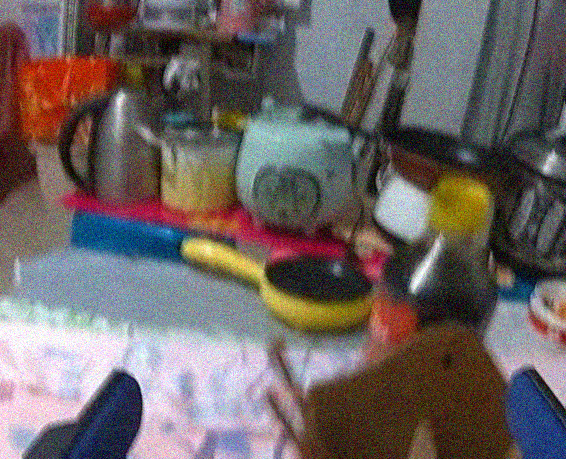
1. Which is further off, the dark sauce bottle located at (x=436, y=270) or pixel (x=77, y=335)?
pixel (x=77, y=335)
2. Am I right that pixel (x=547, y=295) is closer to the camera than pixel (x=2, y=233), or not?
Yes
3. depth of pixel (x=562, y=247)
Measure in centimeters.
76.7
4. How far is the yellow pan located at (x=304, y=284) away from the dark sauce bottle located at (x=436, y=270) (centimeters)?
37.9
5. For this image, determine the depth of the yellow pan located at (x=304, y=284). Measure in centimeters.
62.9
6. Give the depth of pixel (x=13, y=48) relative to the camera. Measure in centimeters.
166.4
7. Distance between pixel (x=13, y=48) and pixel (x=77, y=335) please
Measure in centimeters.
171.3
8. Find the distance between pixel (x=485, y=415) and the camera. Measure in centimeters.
25.5
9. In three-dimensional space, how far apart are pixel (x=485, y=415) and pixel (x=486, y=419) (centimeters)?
0.3
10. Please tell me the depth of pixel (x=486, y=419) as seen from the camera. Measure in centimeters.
25.5
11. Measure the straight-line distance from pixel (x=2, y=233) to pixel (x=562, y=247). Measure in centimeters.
184.9
